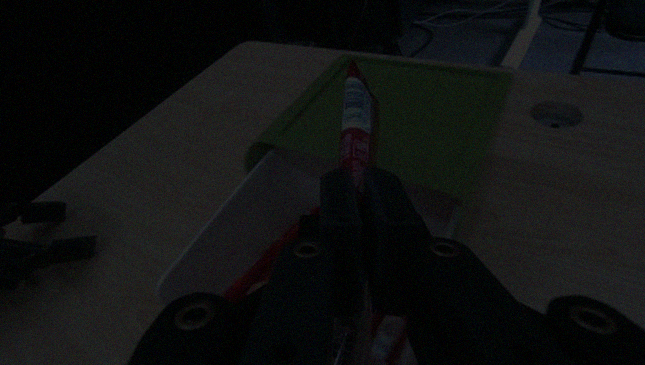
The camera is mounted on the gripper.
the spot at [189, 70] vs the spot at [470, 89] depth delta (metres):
1.037
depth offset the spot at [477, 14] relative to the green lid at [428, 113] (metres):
1.635
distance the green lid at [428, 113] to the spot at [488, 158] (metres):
0.166
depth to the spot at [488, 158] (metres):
0.353
